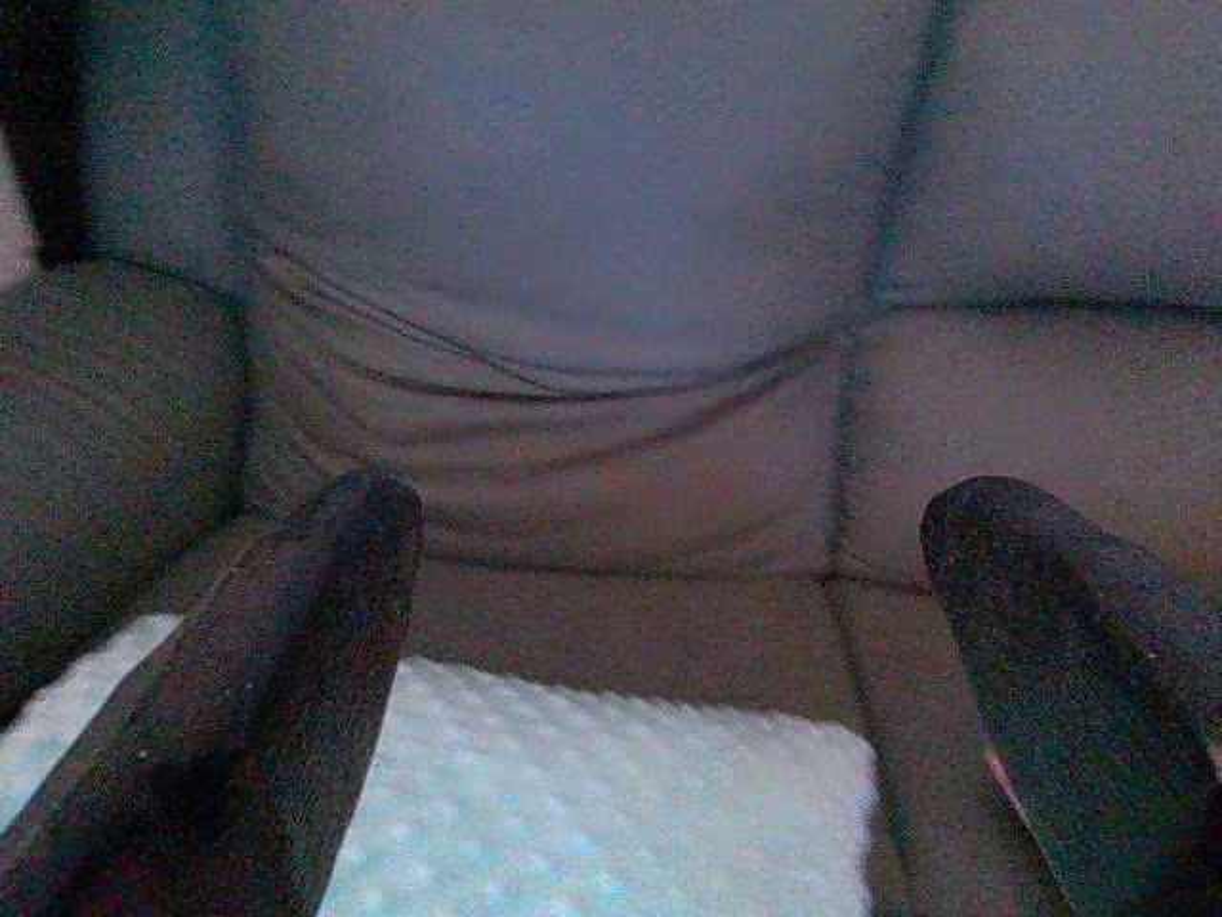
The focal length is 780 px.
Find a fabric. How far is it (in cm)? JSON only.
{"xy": [562, 237], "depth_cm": 54.1}
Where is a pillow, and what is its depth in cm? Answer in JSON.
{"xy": [520, 797], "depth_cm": 32.9}
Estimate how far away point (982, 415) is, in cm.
61.2
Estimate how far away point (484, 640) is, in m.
0.536
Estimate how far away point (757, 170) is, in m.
0.533
